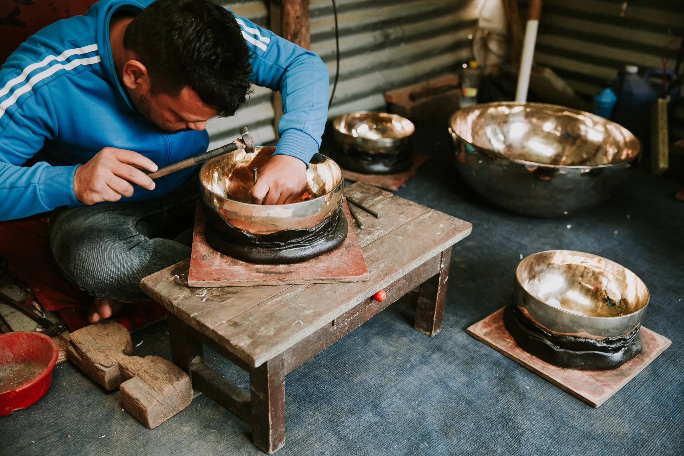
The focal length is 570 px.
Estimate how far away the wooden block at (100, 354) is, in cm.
201.8
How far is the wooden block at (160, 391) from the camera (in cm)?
186.4
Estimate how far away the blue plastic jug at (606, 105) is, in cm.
402.0
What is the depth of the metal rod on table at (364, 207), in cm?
221.1
